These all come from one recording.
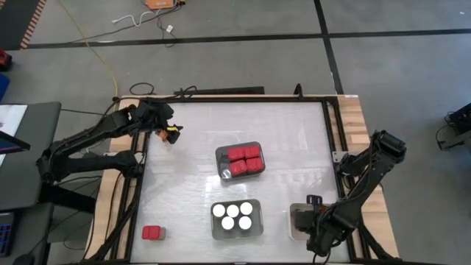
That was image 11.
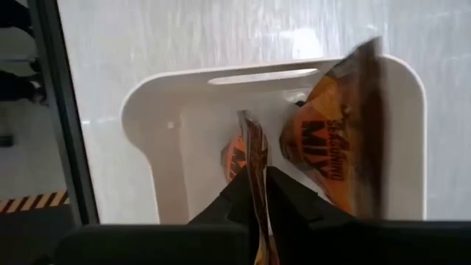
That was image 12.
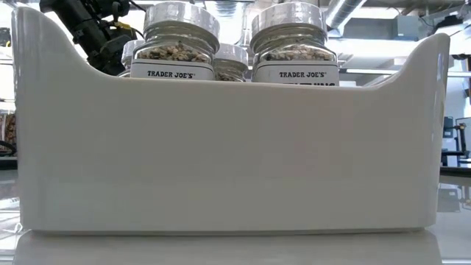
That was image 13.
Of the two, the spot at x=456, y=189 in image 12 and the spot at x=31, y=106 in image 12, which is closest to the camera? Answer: spot at x=456, y=189 in image 12
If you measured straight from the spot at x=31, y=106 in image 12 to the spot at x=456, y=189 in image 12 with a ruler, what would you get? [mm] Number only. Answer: 1284
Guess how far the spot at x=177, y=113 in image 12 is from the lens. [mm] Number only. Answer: 186
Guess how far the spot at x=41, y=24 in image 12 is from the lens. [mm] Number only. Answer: 180
